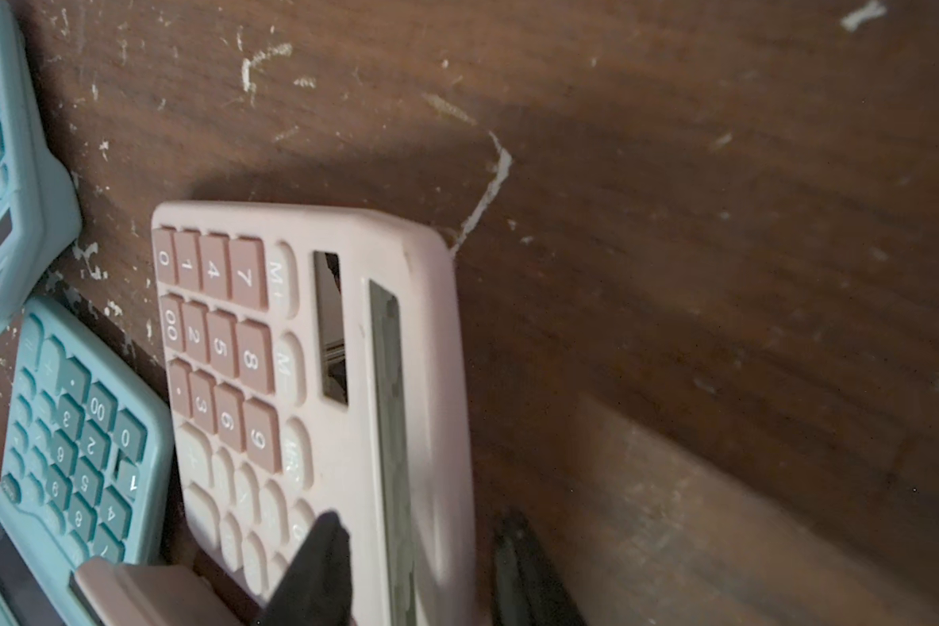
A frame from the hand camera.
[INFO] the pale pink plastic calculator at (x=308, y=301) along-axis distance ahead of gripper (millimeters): 41
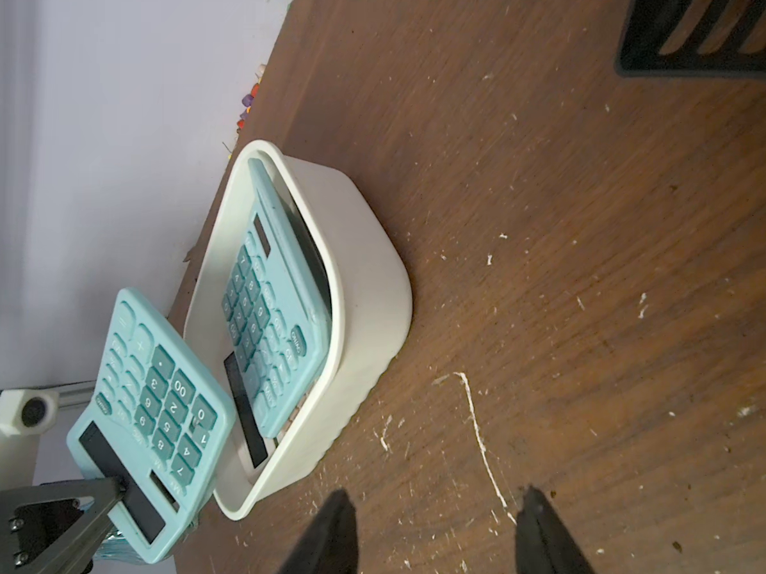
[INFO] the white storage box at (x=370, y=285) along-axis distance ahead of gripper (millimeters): 143
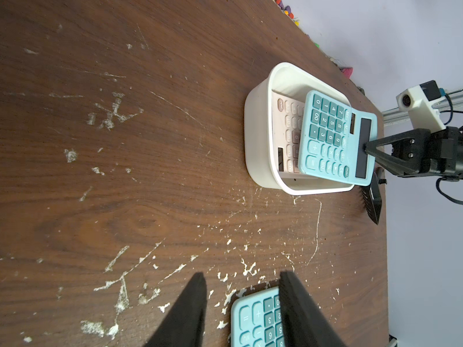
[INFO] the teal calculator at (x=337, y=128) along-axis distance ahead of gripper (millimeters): 240
